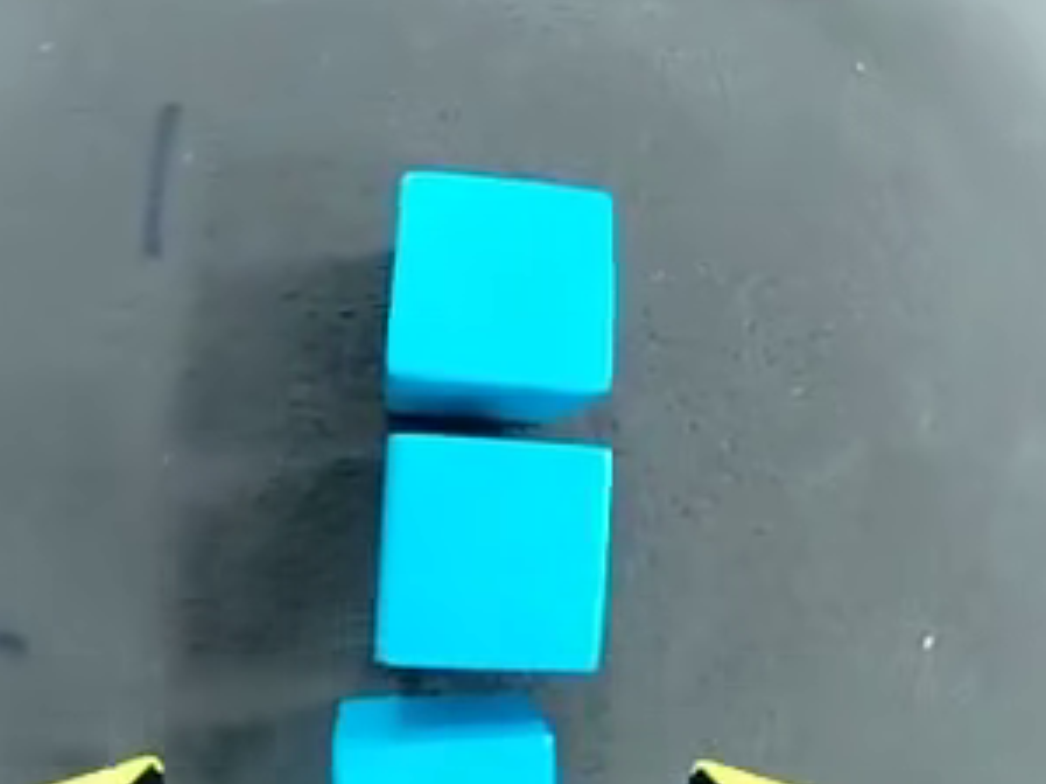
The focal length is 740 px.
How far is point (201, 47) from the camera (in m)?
0.122
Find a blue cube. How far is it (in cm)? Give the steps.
Pixel: (502, 295)
Endpoints: (393, 291), (613, 306)
Apparent span = √((613 − 393)² + (306 − 291)²) = 221 px
Real span ≈ 2.9 cm
Depth = focal length × real span ÷ apparent span = 740 × 2.9 ÷ 221 = 9.7 cm
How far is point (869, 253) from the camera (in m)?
0.130
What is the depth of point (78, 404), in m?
0.119
